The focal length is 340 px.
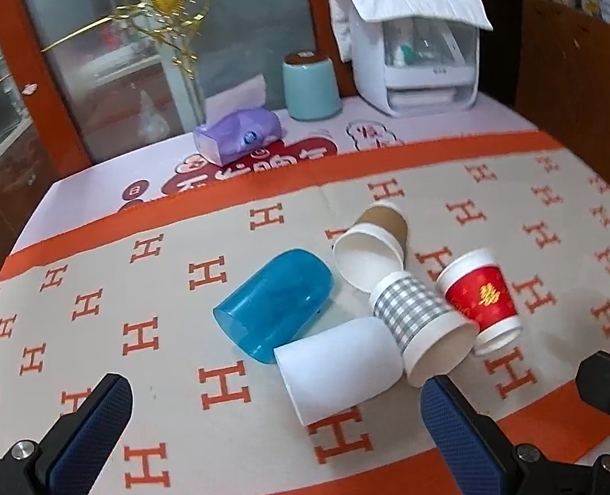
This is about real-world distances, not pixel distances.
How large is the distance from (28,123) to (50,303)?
1.81m

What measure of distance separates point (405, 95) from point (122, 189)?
1.889 ft

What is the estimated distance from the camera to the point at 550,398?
236mm

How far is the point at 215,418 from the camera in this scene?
0.27m

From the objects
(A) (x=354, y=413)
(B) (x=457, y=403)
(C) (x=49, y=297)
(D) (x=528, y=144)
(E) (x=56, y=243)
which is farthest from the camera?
(D) (x=528, y=144)

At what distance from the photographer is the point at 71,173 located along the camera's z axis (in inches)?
27.42

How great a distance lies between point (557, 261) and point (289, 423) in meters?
0.37

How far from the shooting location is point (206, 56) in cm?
65.3

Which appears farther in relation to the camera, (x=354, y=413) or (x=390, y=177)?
(x=390, y=177)

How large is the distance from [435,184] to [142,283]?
0.42 meters

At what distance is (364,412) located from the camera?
10.19 inches

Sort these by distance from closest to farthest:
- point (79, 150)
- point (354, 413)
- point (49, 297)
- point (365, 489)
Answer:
point (365, 489) → point (354, 413) → point (49, 297) → point (79, 150)

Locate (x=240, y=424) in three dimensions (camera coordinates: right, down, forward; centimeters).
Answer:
(-5.3, 15.0, 26.0)

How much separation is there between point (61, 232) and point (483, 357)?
0.66 metres

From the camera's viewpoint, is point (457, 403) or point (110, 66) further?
point (110, 66)

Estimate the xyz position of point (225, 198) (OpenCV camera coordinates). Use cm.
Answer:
(-11.7, -7.4, 49.9)

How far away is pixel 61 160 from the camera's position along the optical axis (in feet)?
2.18

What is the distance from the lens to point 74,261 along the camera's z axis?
1.456ft

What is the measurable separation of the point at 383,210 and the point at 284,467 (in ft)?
0.86

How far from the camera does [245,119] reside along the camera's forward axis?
569 mm

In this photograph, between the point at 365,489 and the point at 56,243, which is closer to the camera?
the point at 365,489

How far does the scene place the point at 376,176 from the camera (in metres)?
0.50

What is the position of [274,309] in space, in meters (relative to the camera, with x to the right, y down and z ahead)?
(-0.025, 0.052, 0.284)
